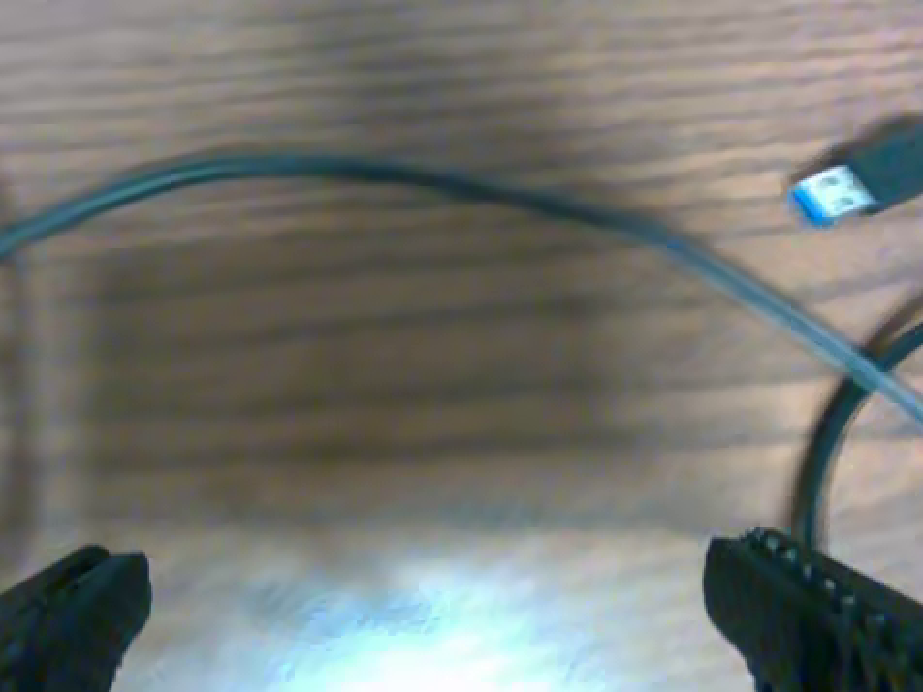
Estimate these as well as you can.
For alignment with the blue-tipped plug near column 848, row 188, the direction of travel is right.
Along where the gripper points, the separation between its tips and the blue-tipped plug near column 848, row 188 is 75 millimetres.
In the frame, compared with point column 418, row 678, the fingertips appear higher.
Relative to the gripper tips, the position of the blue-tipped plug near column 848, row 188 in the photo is higher.
